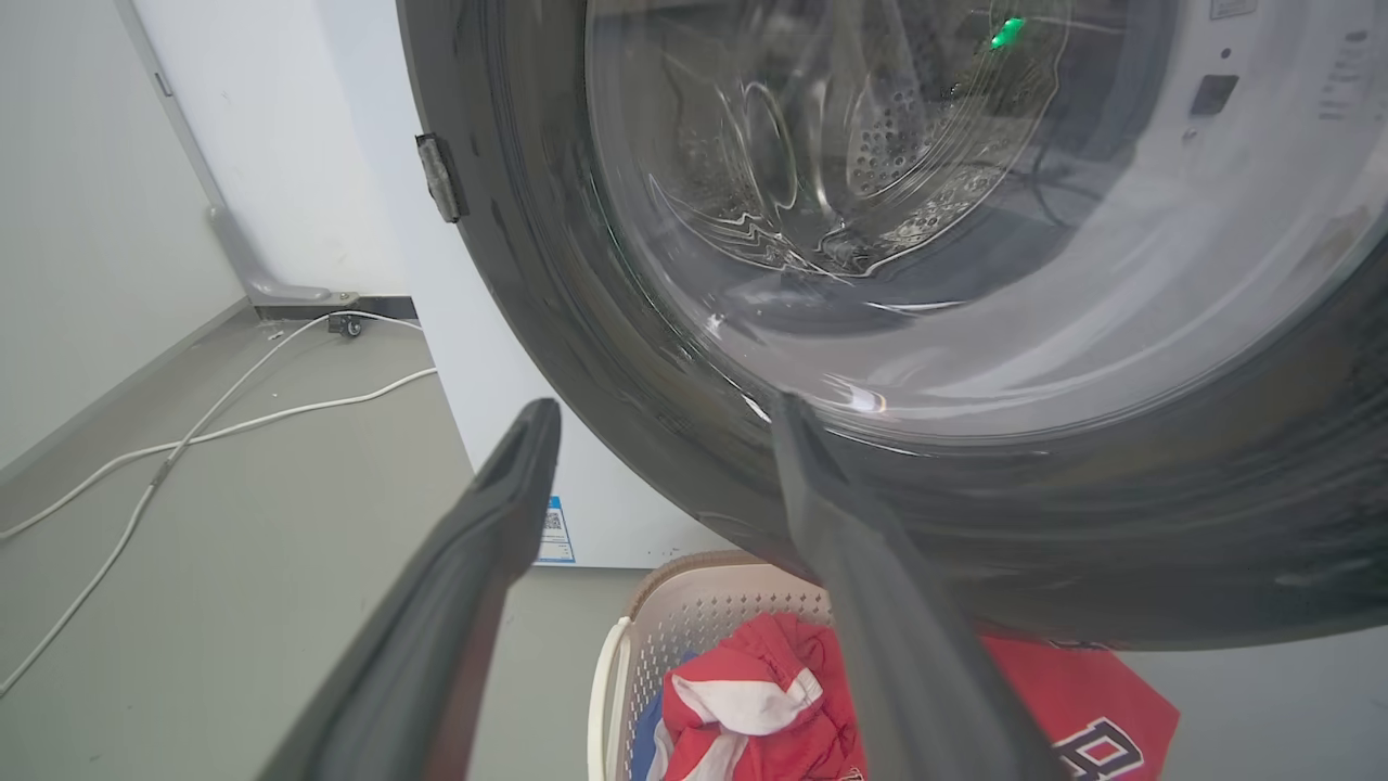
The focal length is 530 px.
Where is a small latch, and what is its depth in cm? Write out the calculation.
Location: (450, 202)
Edges: (426, 133), (456, 221)
Apparent span = sqrt((456 - 426)^2 + (221 - 133)^2) = 93 px
Real span ≈ 4.8 cm
Depth = focal length * real span / apparent span = 530 * 4.8 / 93 = 27.4 cm
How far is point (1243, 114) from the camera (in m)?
0.292
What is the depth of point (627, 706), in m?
0.368
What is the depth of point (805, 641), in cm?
43.7
